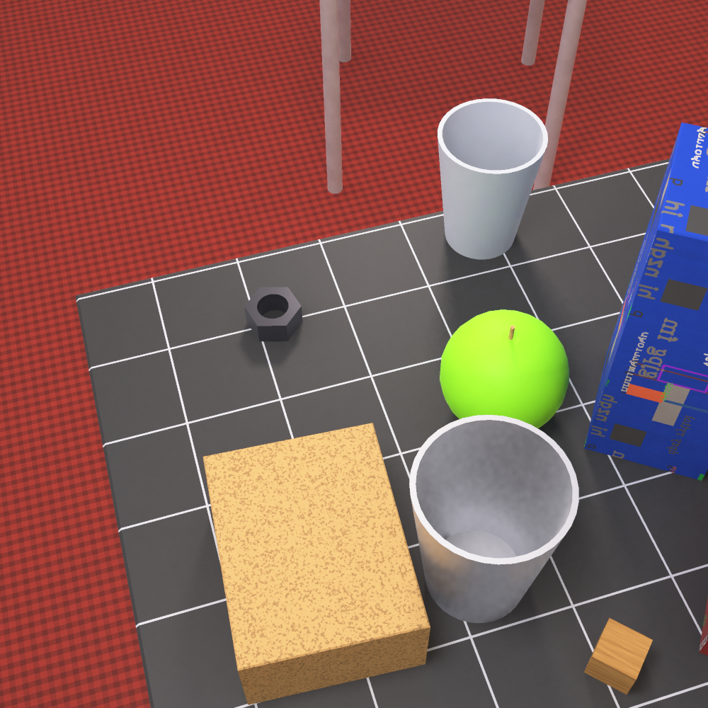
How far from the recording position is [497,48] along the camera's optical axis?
7.000ft

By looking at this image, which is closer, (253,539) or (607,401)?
(253,539)

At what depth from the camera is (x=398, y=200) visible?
6.157ft

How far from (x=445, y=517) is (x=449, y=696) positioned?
9.3 cm

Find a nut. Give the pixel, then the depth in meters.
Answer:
[271, 303], 0.673 meters

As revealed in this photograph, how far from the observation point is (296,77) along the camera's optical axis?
2.085m

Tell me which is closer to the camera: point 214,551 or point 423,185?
point 214,551

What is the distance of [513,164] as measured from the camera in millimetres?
689

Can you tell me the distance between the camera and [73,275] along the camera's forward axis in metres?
1.778

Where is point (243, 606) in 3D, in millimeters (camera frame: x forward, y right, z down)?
(501, -54, 124)

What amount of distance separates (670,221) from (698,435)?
0.157 meters

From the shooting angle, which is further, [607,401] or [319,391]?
[319,391]

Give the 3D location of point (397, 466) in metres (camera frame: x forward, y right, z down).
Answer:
(0.609, 0.026, 0.067)

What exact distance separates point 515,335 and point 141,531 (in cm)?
24.2

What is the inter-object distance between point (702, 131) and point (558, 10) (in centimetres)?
184.5

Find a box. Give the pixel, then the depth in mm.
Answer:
(314,563), 514 mm

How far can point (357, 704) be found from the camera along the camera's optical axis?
526 mm

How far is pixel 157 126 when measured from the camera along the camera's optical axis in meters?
2.002

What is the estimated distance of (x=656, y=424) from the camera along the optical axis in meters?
0.572
